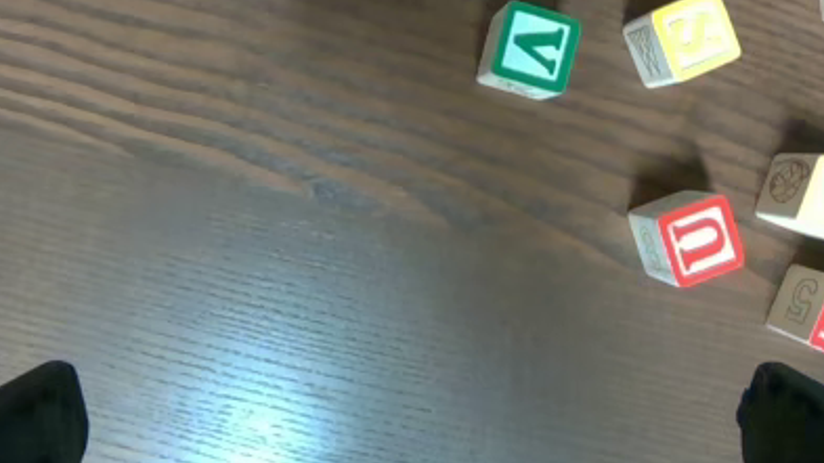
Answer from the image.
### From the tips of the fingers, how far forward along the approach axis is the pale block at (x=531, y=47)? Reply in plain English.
Estimated 185 mm.

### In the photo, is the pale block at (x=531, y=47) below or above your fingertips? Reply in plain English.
The pale block at (x=531, y=47) appears above the fingertips in the photo.

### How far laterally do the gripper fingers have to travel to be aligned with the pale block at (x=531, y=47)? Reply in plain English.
48 mm to the right.

